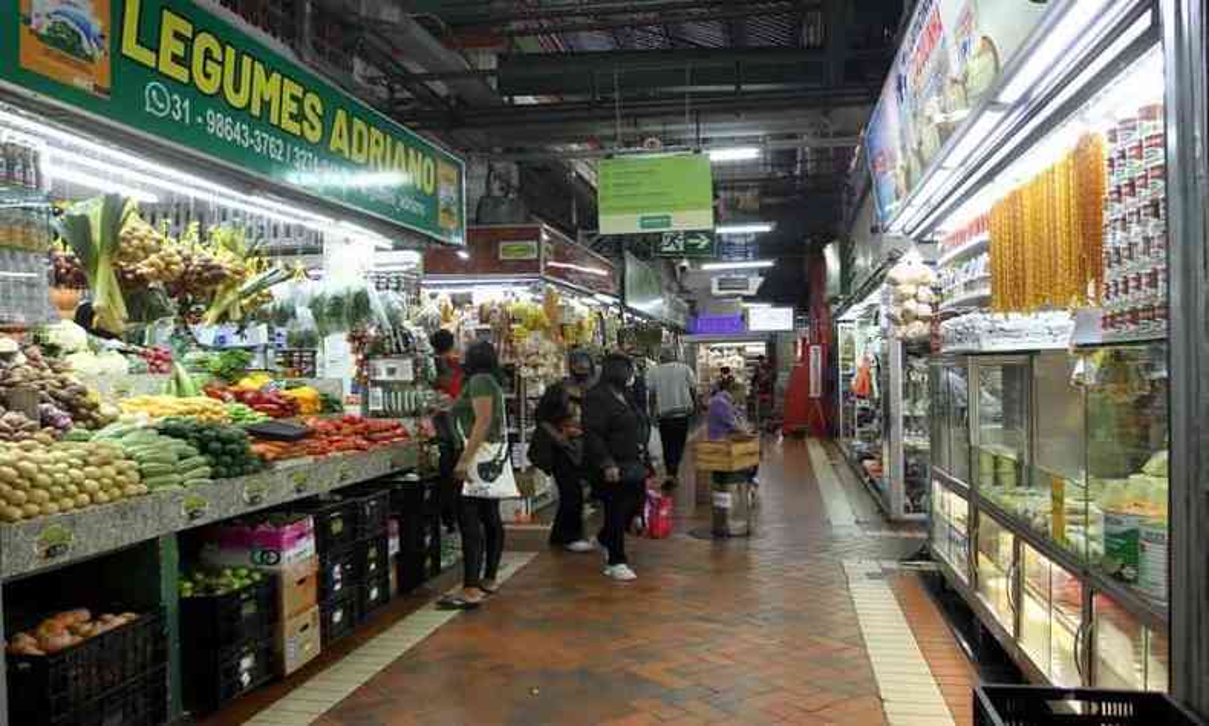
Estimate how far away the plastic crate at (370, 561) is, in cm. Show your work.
Endpoints: (380, 535), (380, 583)
Real span ~ 28.5 cm
Span in pixels = 583 - 535 = 48 px
Focal length ~ 950 px
Depth = focal length * real span / span in pixels = 950 * 28.5 / 48 = 564.1 cm
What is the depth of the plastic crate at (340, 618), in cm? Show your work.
Endpoints: (334, 593), (334, 642)
Real span ~ 26.5 cm
Span in pixels = 642 - 593 = 49 px
Depth = focal length * real span / span in pixels = 950 * 26.5 / 49 = 513.8 cm
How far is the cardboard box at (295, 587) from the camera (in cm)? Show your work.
Endpoints: (314, 555), (283, 618)
Real span ~ 34.6 cm
Span in pixels = sqrt((314 - 283)**2 + (618 - 555)**2) = 70 px
Depth = focal length * real span / span in pixels = 950 * 34.6 / 70 = 469.6 cm
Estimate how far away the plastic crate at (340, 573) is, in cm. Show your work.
Endpoints: (340, 548), (340, 600)
Real span ~ 28.5 cm
Span in pixels = 600 - 548 = 52 px
Depth = focal length * real span / span in pixels = 950 * 28.5 / 52 = 520.7 cm
